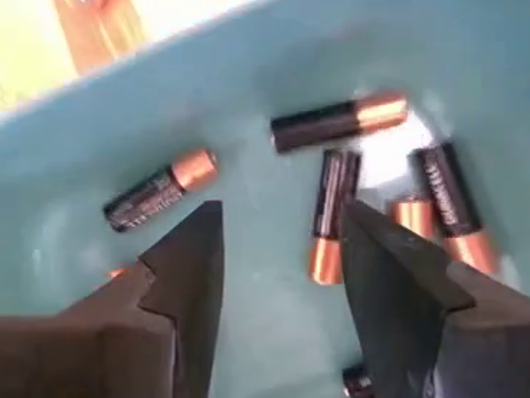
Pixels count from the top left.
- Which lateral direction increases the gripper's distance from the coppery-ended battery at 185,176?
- Right.
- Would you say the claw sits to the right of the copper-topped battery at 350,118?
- Nope.
